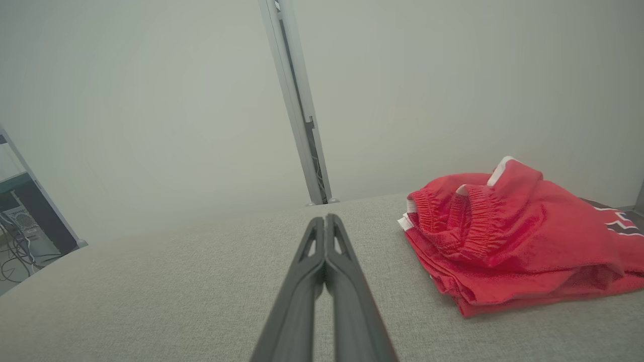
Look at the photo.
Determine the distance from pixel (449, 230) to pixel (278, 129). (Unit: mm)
472 millimeters.
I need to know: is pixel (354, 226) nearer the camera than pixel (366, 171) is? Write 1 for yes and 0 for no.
1
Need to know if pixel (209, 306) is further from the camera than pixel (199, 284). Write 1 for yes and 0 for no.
0
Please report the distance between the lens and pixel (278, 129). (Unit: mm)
609 millimeters.
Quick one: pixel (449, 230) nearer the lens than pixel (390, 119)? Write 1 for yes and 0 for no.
1
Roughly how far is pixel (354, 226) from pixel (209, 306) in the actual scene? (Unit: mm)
207 millimeters.
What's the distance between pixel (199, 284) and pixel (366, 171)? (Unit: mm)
430 millimeters.
